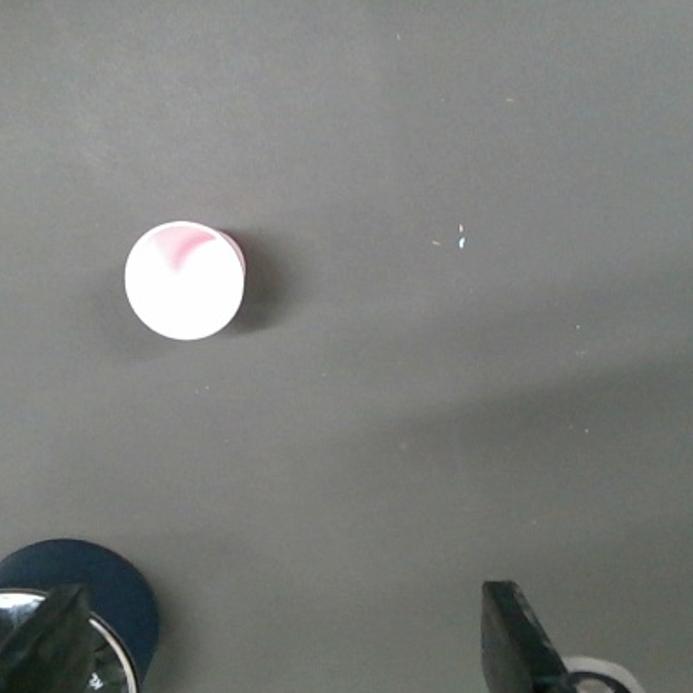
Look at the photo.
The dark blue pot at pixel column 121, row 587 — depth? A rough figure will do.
About 55 cm
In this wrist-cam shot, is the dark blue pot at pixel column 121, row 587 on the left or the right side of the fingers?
Left
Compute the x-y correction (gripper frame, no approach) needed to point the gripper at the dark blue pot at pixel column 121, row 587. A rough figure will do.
16 cm left, 15 cm down
